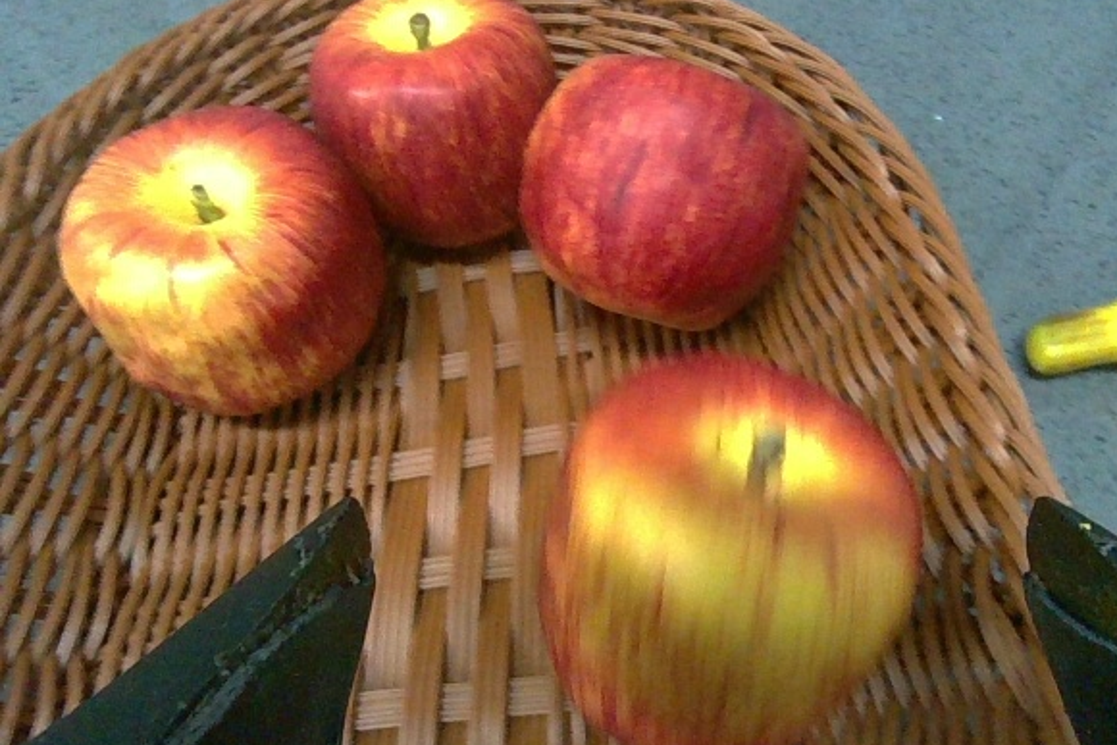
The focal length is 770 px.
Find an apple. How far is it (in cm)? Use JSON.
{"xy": [220, 245], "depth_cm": 16.4}
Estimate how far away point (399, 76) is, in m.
0.191
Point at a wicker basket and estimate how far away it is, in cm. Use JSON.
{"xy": [139, 501], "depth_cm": 19.6}
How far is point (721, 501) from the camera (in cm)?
11.4
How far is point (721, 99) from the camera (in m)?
0.172
